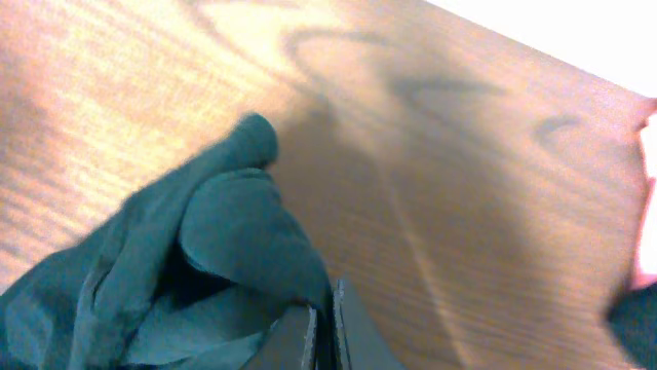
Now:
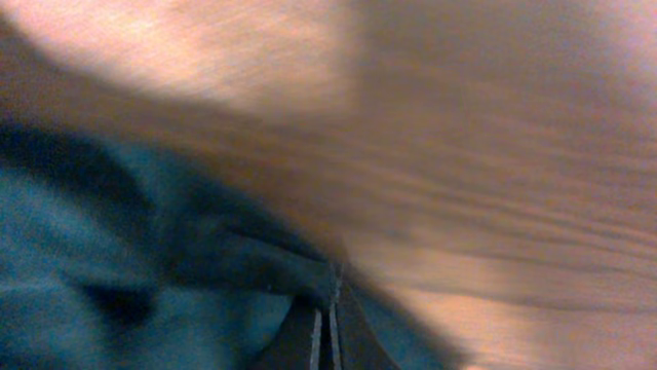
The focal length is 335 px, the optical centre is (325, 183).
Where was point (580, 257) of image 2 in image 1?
[506, 345]
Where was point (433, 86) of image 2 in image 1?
[422, 248]
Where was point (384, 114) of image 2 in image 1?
[399, 260]
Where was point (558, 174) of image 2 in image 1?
[488, 296]
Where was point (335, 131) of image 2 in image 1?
[376, 266]
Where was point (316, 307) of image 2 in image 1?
on the gripper
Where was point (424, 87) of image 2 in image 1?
[417, 248]
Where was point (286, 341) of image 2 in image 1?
on the gripper
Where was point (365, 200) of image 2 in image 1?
[389, 301]
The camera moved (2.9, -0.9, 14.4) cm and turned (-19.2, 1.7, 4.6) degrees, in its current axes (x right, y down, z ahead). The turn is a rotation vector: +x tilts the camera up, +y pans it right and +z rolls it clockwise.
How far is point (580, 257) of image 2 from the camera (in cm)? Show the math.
Match in image 1: (506, 345)
Lens distortion: small
With the camera's turn undone = (506, 345) rotated by (19.2, -1.7, -4.6) degrees = (485, 208)
Parallax in x = 485 - 580 = -95 px
Pixels from centre = 485 - 325 = 160 px
Depth = (focal length × move right - pixels from centre × move ahead) / parallax = (335 × 2.9 - 160 × 14.4) / (-95) = (971.5 - 2304) / (-95) = -1332.5 / (-95) = 14.0 cm
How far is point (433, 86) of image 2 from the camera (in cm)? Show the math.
Match in image 1: (422, 248)
Lens distortion: small
With the camera's turn undone = (422, 248) rotated by (19.2, -1.7, -4.6) degrees = (411, 127)
Parallax in y = 127 - 86 = 41 px
Pixels from centre = 127 - 183 = -56 px
Depth = (focal length × move down - pixels from centre × move ahead) / parallax = (335 × (-0.9) - (-56) × 14.4) / 41 = (-301.5 - (-806.4)) / 41 = 504.9 / 41 = 12.3 cm
